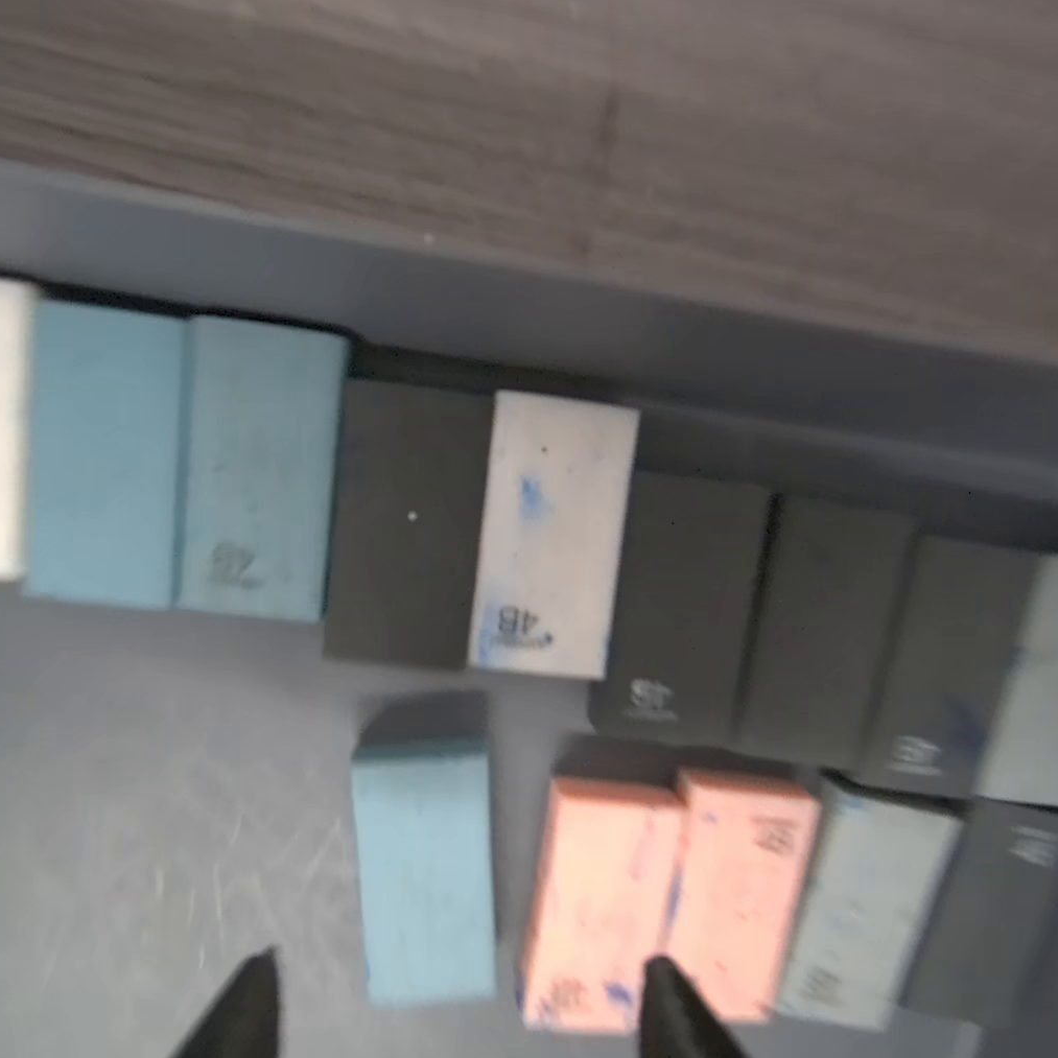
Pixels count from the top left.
1. Planning a pinch grasp on the blue eraser at pixel column 426, row 878: how wide is it (centimetres)? Tell me briefly.
About 2.4 cm, judging by the image.
2. Please, the length of the blue eraser at pixel column 426, row 878 (centimetres)? Tell me briefly.
Estimated 4.6 cm.
3. How far off is the blue eraser at pixel column 426, row 878 from whoever took this picture (centimetres)? Tell me briefly.
About 12.7 cm.
